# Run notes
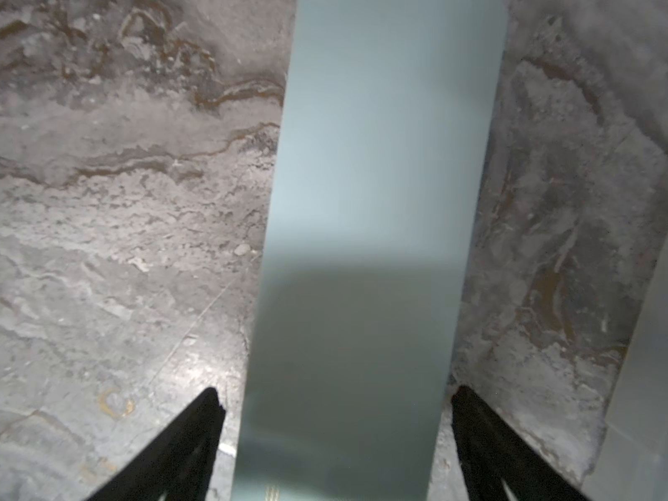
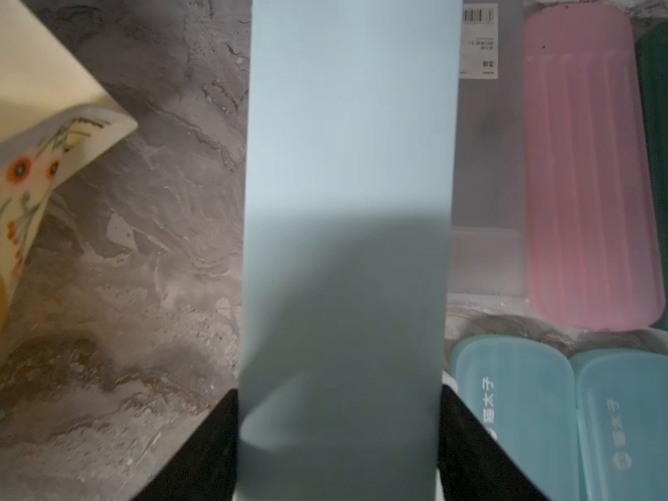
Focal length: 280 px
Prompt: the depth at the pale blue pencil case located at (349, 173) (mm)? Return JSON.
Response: {"estimate_mm": 68}

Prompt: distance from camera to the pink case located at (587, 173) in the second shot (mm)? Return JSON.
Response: {"estimate_mm": 195}

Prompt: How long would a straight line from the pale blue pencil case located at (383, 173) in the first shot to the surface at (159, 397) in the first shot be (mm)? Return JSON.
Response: {"estimate_mm": 119}

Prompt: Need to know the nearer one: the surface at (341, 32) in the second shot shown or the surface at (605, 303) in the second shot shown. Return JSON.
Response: {"estimate": "surface at (341, 32) in the second shot shown"}

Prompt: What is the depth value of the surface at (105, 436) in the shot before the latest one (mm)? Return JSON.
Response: {"estimate_mm": 116}

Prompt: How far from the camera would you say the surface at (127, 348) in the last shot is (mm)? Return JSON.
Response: {"estimate_mm": 226}

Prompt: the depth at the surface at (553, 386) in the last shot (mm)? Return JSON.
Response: {"estimate_mm": 183}

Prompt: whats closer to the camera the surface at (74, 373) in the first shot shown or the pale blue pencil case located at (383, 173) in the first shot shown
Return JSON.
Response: {"estimate": "pale blue pencil case located at (383, 173) in the first shot shown"}

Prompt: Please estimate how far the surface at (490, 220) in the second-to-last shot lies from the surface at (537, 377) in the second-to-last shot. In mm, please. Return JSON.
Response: {"estimate_mm": 65}

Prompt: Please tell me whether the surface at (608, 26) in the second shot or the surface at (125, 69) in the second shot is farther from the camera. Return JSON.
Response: {"estimate": "surface at (125, 69) in the second shot"}

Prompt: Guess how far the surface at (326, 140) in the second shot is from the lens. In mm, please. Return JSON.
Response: {"estimate_mm": 68}

